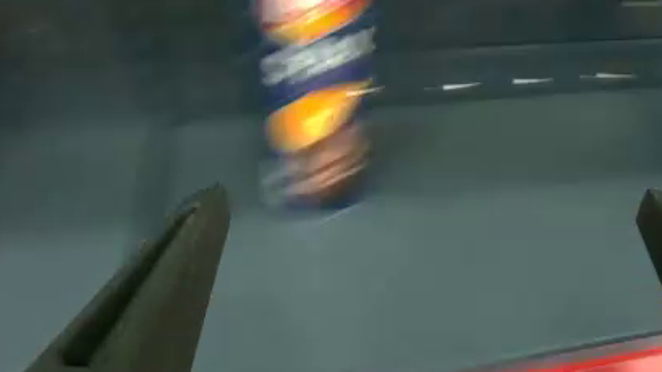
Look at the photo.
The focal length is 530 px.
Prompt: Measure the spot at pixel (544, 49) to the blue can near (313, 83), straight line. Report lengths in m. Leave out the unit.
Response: 0.292

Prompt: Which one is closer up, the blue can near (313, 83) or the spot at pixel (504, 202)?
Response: blue can near (313, 83)

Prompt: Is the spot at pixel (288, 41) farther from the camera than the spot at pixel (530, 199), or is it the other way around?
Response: spot at pixel (530, 199)

